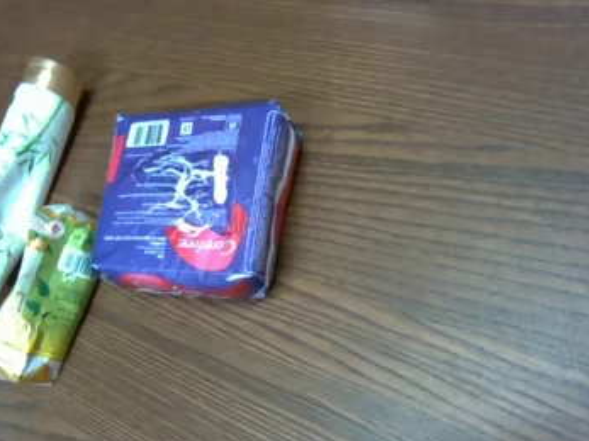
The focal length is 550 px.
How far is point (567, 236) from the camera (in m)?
0.32
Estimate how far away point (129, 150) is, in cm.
37.8
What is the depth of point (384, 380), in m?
0.34
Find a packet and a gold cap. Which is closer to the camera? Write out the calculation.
Packet: pixel (26, 340), depth ≈ 40.3 cm
Gold cap: pixel (50, 75), depth ≈ 44.6 cm
Compare the depths: 40.3 < 44.6
Answer: packet
